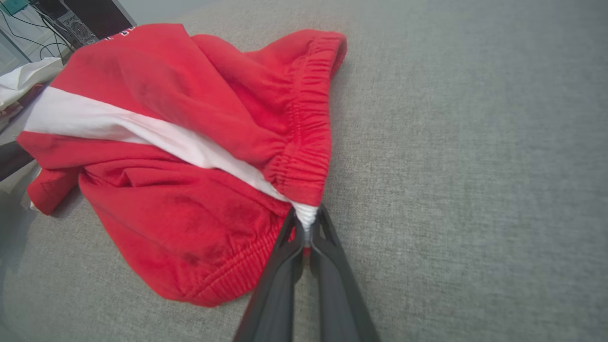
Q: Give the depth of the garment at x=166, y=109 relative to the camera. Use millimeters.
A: Approximately 125 millimeters
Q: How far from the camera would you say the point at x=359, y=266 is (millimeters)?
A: Approximately 104 millimeters
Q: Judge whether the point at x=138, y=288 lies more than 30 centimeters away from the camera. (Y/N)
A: N
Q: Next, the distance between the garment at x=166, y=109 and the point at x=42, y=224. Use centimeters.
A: Approximately 18.1 centimeters
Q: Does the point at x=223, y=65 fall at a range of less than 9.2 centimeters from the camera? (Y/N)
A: N
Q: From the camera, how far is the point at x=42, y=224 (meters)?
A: Approximately 0.192 meters
